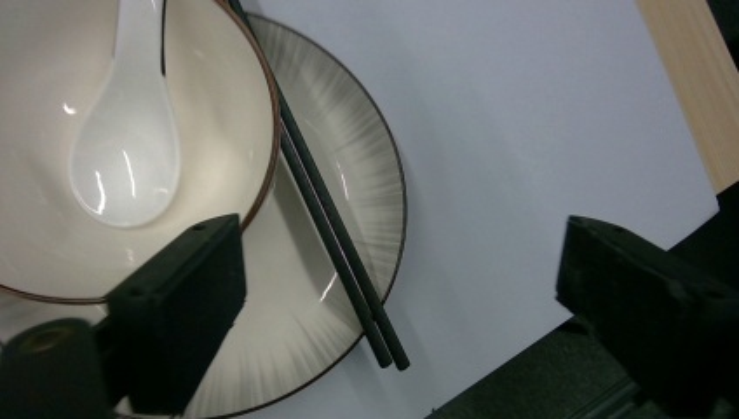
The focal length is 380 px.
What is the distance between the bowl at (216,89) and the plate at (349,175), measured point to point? about 7.2 cm
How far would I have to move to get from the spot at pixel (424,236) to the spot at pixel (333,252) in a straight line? about 6.6 cm
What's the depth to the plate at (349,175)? about 19.4 cm
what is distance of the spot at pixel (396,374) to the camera about 20.8 cm
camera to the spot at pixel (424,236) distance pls about 21.6 cm
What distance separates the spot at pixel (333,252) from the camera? about 17.1 cm
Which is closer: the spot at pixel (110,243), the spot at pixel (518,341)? the spot at pixel (110,243)
